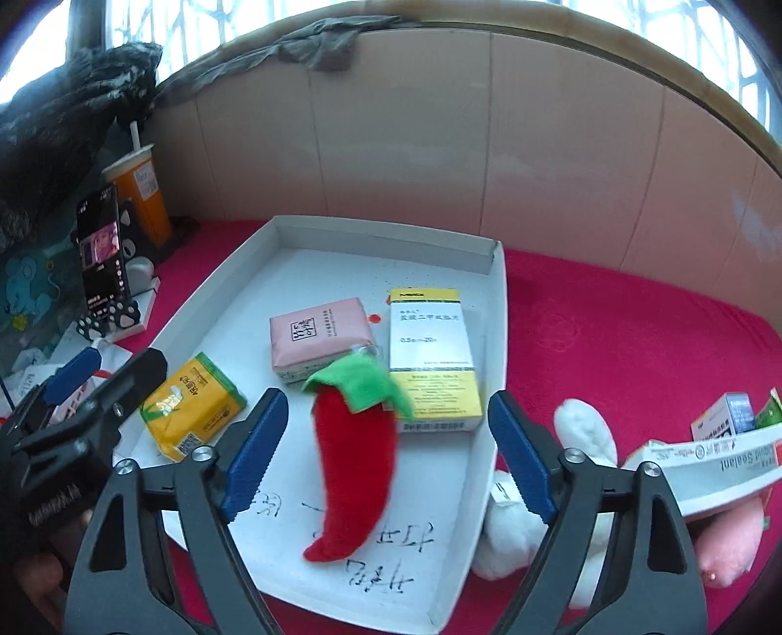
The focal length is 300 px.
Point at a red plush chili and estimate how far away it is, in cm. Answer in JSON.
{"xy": [355, 464], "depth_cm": 13.1}
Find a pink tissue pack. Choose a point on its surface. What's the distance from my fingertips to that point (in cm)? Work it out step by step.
Where the fingertips would meet: pixel (389, 404), depth ≈ 12.9 cm
Pink tissue pack: pixel (320, 337), depth ≈ 19.9 cm
Forward = object depth − fingertip depth = 19.9 − 12.9 = 7.0 cm
Right of the fingertips ≈ -4.6 cm
Down from the fingertips ≈ -2.5 cm
Straight-line distance = √(forward² + right² + down²) = √(7.0² + (-4.6)² + (-2.5)²) = 8.7 cm
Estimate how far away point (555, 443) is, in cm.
7.7
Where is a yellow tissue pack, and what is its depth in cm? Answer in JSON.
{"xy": [193, 408], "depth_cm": 16.3}
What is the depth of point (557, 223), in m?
0.29
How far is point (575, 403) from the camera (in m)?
0.14
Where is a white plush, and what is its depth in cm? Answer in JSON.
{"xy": [586, 430], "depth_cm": 12.2}
